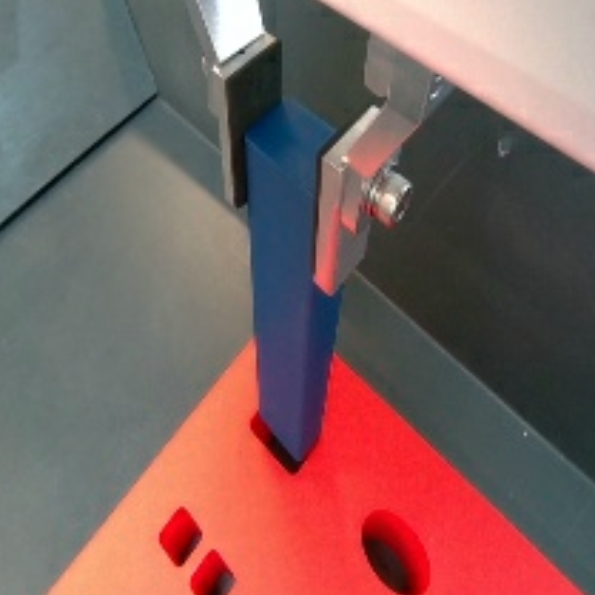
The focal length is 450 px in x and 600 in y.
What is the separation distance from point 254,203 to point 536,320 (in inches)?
8.29

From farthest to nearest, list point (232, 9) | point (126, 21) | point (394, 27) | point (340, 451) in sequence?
point (126, 21) > point (340, 451) > point (232, 9) > point (394, 27)

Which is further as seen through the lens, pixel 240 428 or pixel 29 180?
pixel 29 180

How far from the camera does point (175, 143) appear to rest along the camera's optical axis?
0.424 meters

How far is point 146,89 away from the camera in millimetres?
445

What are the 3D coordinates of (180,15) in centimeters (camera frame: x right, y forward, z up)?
(-10.1, 38.1, 18.3)

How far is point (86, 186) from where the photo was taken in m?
0.401

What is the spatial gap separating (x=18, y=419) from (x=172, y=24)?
281 mm

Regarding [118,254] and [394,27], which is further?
[118,254]

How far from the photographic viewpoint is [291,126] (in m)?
0.136

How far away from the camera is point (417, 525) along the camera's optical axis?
0.230 m

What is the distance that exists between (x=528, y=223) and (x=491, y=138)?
1.68 inches

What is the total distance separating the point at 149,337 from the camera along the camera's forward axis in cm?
33.3

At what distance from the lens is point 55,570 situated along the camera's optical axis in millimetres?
262

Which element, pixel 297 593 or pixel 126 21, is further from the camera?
pixel 126 21

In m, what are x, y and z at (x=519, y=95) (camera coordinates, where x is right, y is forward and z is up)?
(0.033, 0.069, 0.023)

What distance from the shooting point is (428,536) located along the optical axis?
0.748 ft

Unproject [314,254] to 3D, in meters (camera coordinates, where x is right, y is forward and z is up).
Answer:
(0.005, 0.138, 0.010)

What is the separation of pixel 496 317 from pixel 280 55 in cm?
22.1

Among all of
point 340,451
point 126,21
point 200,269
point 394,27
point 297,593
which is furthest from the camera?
point 126,21

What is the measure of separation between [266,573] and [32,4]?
41.9cm

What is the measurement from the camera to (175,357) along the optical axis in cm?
32.7

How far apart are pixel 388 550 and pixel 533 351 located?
13.1 cm
